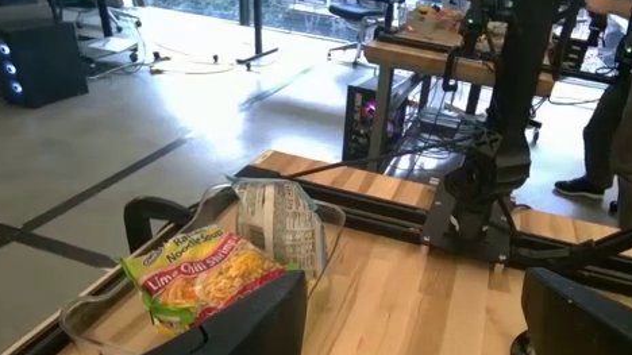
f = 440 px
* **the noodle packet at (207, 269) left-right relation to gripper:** left
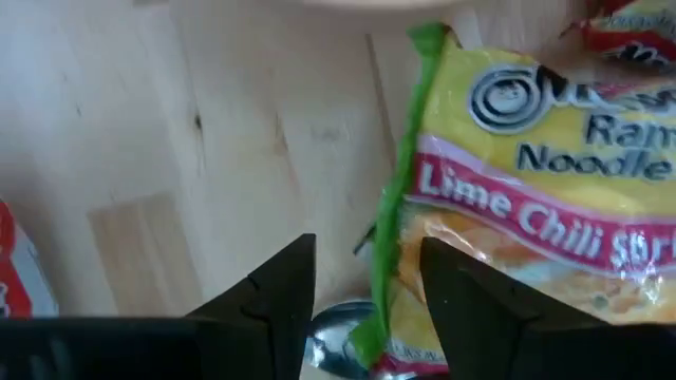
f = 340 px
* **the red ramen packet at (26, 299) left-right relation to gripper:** left
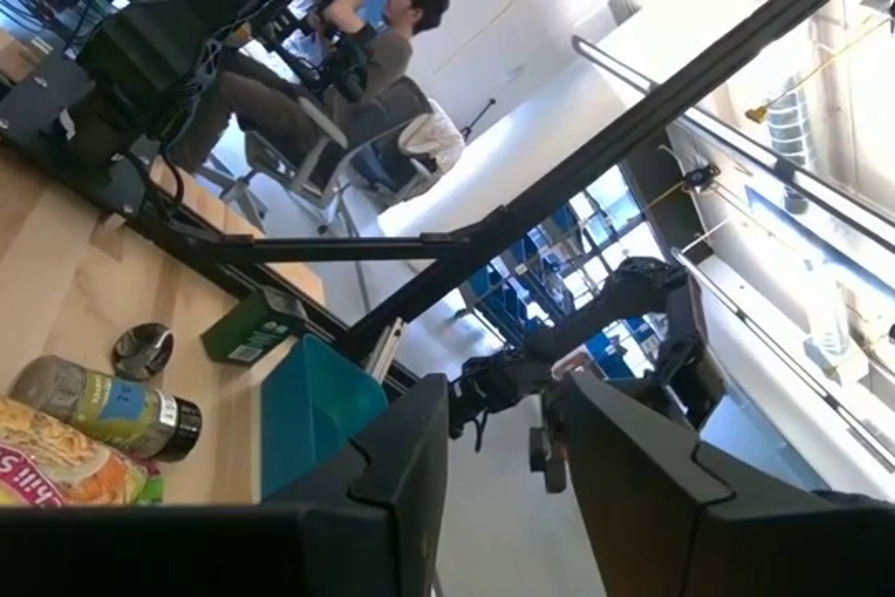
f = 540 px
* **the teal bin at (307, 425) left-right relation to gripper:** left
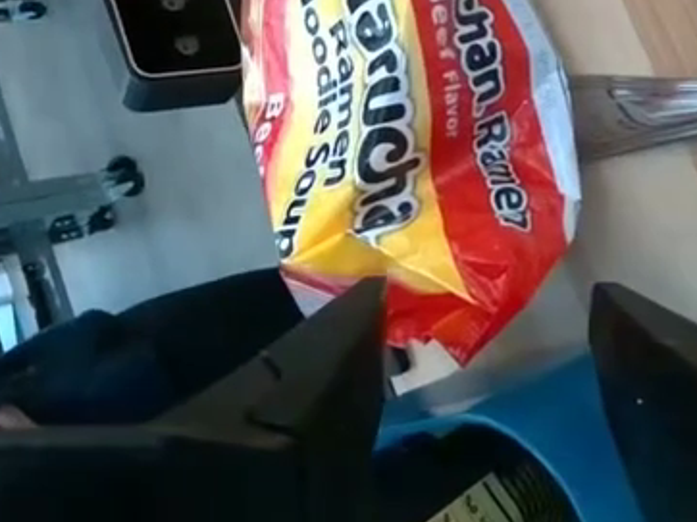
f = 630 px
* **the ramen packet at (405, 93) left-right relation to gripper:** left
